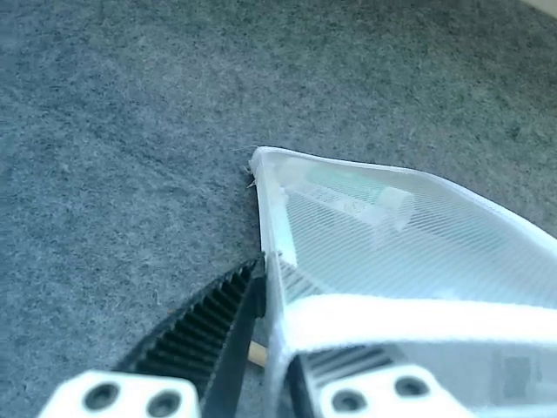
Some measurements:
distance camera to point (148, 152):
27.1 cm
depth at point (523, 48):
35.1 cm
camera depth of point (213, 310):
10.8 cm
point (410, 224) z distance from camera:
25.0 cm
larger camera distance point (332, 330) or point (303, 205):
point (303, 205)
